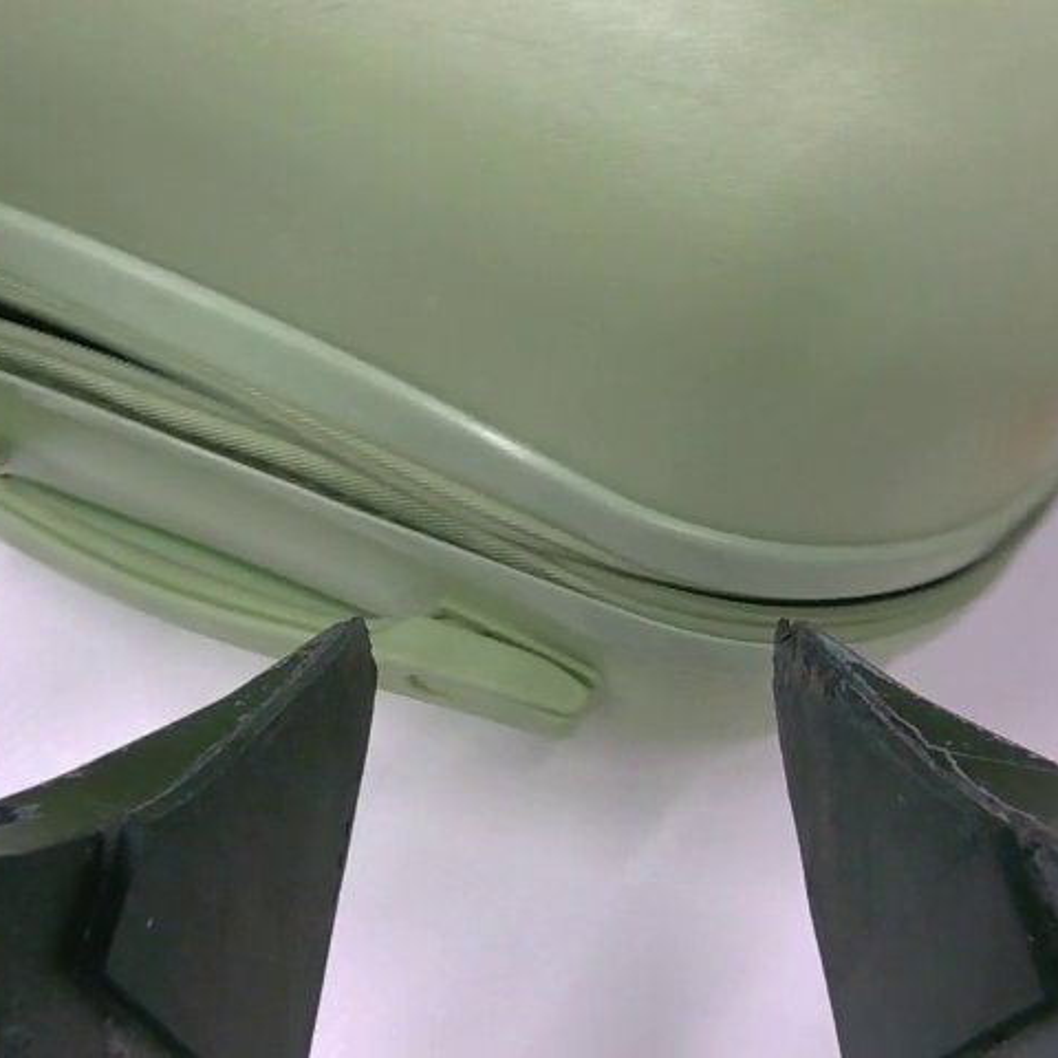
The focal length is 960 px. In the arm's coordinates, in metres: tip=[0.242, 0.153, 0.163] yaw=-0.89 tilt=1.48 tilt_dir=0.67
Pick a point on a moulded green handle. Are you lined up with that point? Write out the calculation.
Moulded green handle: at (452, 662)
Where the gripper would land, going straight down: (506, 883)
Error right in the picture: about -0.020 m
Error up in the picture: about 0.033 m
Picture right, in the arm's axes = (cos(yaw), sin(yaw)) = (cos(-0.89), sin(-0.89)) = (0.629, -0.777)
Picture up, in the arm's axes = (-sin(yaw), cos(yaw)) = (0.777, 0.629)
Move = error right * picture right + error up * picture up = -0.020 * (0.629, -0.777) + 0.033 * (0.777, 0.629) = (0.013, 0.036) m
Target = tip + move = (0.242, 0.153) + (0.013, 0.036) = (0.255, 0.189) m
Length of the move = sqrt(0.013^2 + 0.036^2) = 0.038 m
Lined up (within 0.02 m)? 0.038 >= 0.02, so no
